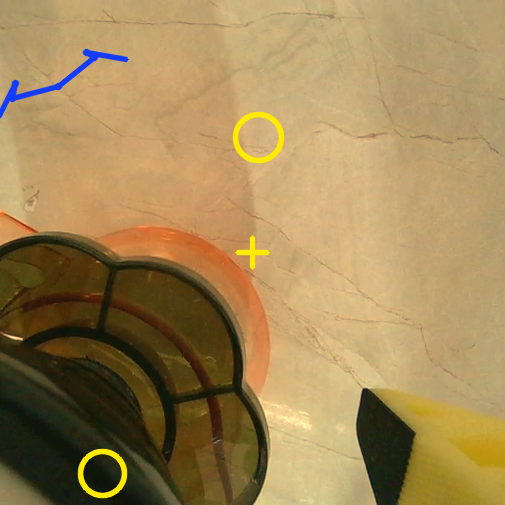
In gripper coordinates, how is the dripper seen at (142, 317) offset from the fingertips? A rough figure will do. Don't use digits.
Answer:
two centimetres to the left; one centimetre up; two centimetres forward
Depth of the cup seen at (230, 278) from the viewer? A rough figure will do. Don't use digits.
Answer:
nineteen centimetres
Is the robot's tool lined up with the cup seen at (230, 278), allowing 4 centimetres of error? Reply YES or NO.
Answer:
YES
